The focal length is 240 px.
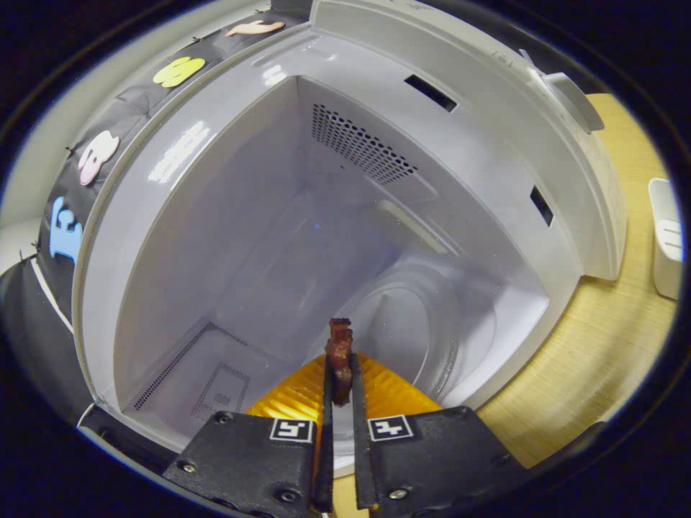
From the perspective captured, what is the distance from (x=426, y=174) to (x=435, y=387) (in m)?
0.155

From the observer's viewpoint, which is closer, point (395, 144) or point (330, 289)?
point (395, 144)

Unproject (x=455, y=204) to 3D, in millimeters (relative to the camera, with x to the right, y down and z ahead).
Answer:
(55, -31, 103)

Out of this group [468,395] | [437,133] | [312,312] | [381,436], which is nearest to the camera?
[381,436]

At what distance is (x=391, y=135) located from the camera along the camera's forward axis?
0.273ft

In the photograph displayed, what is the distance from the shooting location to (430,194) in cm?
11.4

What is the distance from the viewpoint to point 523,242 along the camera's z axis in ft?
0.290

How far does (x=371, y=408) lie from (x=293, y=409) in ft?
0.104

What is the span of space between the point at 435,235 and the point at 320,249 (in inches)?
8.85

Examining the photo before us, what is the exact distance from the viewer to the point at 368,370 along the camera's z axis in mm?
110

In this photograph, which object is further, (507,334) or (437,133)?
(507,334)

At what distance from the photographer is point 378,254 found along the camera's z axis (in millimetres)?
376

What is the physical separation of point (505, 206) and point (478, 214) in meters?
0.015

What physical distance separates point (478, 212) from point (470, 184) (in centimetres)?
1.9

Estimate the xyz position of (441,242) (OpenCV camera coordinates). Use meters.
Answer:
(0.077, -0.016, 0.173)

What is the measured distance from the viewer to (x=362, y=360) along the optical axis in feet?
0.407

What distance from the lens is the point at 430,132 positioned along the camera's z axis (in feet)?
0.244

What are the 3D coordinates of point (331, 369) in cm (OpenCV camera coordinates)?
(-0.7, 6.8, 11.2)

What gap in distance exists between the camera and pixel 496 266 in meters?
0.129

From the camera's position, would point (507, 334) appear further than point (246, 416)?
Yes

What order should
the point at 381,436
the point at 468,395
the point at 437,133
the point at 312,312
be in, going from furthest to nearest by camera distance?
the point at 312,312 > the point at 468,395 > the point at 437,133 > the point at 381,436

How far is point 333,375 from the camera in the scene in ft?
0.351

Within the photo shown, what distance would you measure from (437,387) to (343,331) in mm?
85
